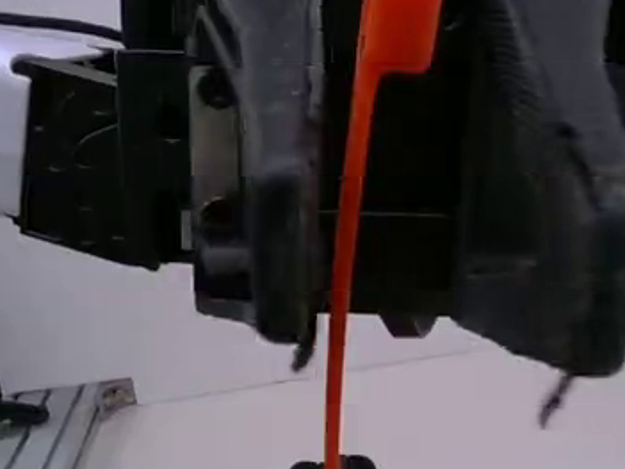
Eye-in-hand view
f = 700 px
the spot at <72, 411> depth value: 0.81 m
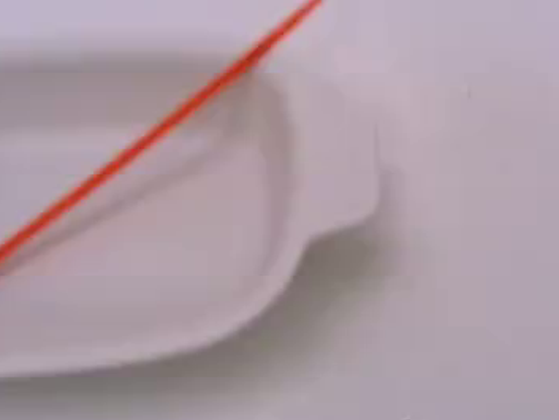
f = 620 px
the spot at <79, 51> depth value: 0.27 m
